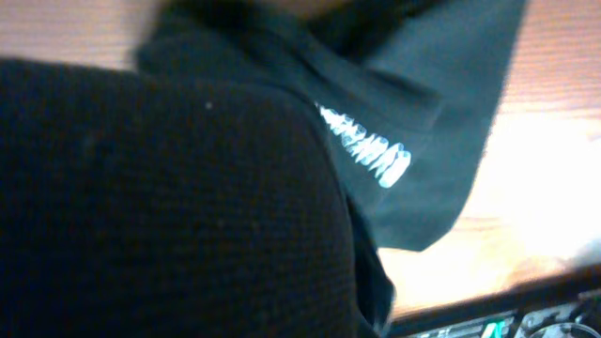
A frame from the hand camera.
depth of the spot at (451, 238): 11.8 inches
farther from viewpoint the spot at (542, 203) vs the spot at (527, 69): the spot at (542, 203)
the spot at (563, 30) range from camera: 8.7 inches
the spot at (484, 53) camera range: 8.5 inches
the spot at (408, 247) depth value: 11.4 inches
